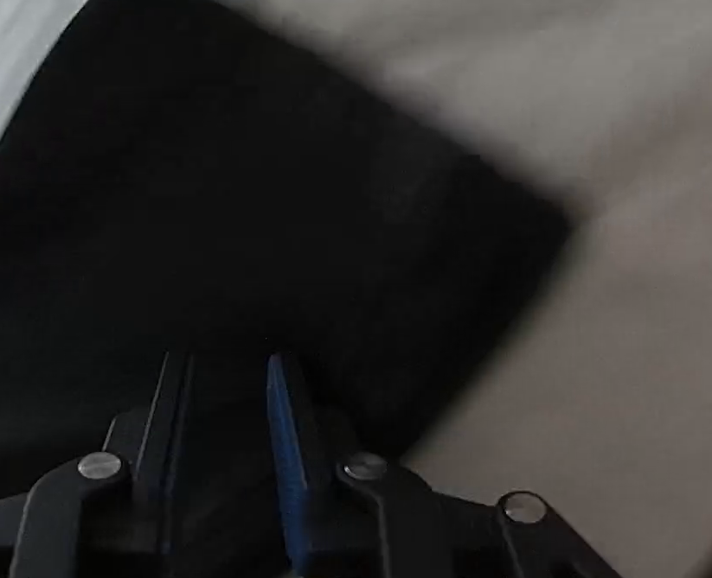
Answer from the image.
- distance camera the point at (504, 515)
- 7.6cm
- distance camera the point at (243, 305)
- 14.9cm
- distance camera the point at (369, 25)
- 16.0cm
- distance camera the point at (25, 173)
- 18.6cm
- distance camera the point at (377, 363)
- 13.3cm
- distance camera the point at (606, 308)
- 11.8cm
